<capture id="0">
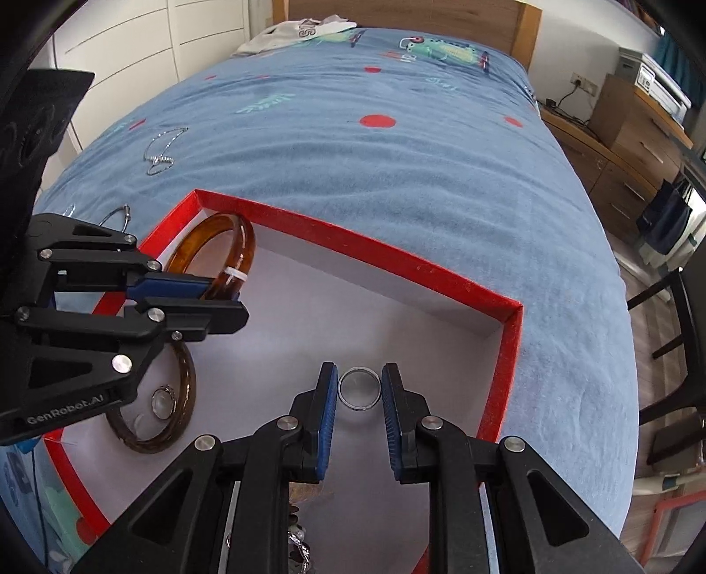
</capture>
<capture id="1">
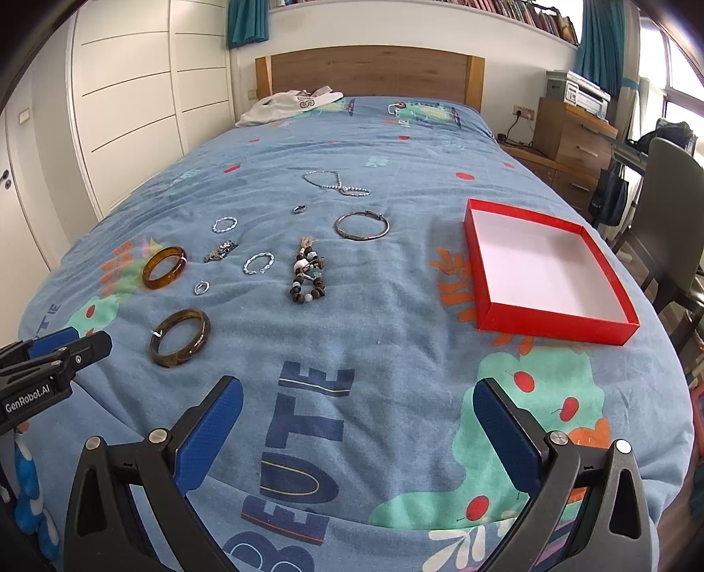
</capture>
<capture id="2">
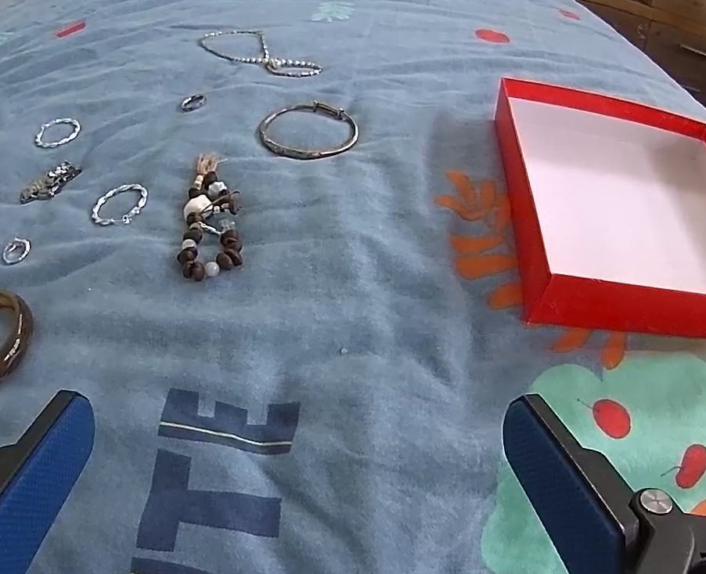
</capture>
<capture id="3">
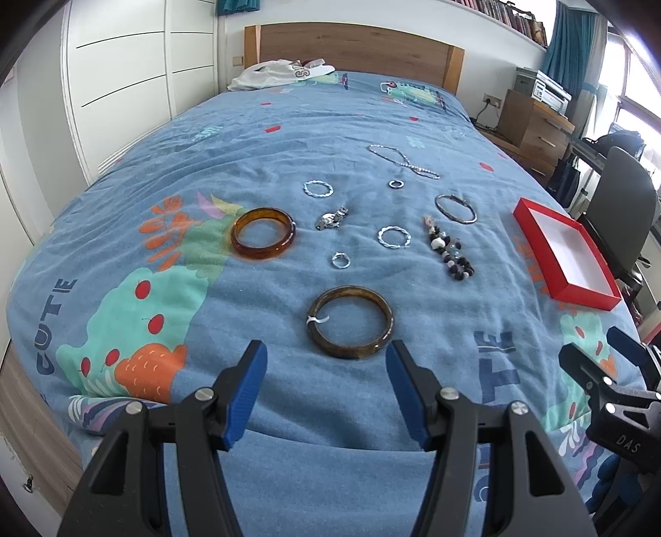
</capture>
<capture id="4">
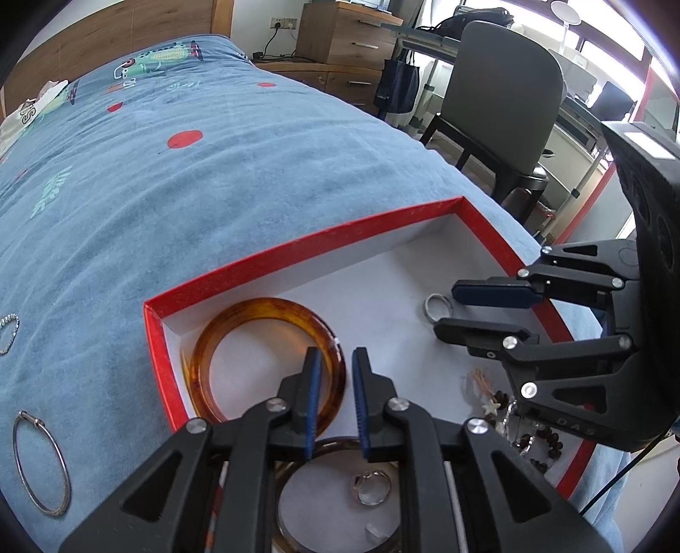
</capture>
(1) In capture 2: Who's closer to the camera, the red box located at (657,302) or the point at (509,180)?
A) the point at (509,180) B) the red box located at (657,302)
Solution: B) the red box located at (657,302)
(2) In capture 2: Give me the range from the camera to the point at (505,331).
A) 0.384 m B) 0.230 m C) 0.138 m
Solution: B) 0.230 m
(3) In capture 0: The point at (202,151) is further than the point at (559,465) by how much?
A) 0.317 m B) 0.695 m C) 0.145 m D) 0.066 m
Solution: C) 0.145 m
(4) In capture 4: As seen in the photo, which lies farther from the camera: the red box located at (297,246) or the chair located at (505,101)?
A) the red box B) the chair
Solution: B) the chair
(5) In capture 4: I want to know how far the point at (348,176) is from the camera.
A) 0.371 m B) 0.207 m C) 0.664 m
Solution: B) 0.207 m
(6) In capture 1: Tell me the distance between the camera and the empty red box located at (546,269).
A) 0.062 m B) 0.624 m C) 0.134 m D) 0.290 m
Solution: D) 0.290 m
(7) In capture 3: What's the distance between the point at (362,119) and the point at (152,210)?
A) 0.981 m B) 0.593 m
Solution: B) 0.593 m
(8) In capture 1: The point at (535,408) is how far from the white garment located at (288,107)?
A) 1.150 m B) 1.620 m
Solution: B) 1.620 m
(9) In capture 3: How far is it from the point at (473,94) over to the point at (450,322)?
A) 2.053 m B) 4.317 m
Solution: A) 2.053 m
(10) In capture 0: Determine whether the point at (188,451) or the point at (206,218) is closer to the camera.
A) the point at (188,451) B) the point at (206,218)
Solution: A) the point at (188,451)
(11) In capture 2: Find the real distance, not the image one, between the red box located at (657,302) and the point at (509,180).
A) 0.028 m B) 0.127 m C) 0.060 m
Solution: B) 0.127 m
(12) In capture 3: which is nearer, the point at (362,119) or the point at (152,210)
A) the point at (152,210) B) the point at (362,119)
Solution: A) the point at (152,210)
